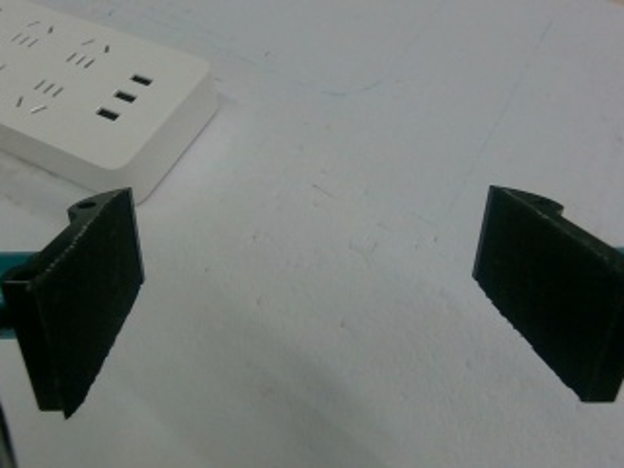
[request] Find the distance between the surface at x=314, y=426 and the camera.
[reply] 16.3 centimeters.
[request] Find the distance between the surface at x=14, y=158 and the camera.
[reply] 22.1 centimeters.
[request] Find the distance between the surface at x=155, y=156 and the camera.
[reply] 20.3 centimeters.
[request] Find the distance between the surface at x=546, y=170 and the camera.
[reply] 23.7 centimeters.
